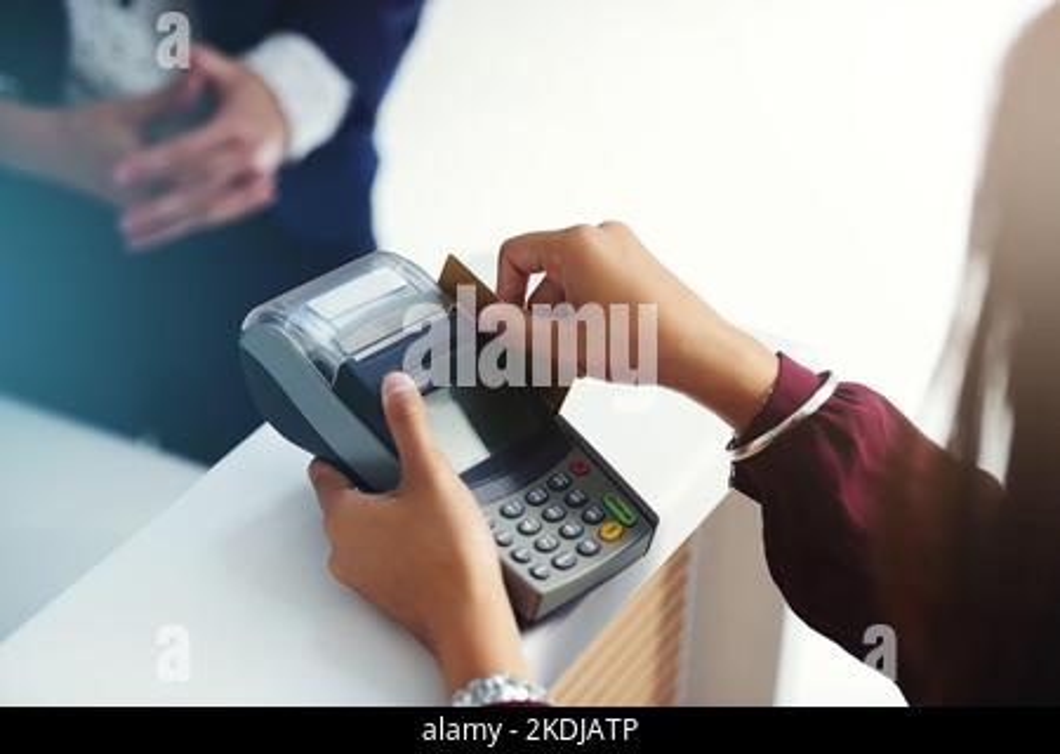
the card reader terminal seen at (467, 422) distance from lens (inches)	32.2
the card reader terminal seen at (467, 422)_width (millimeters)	71
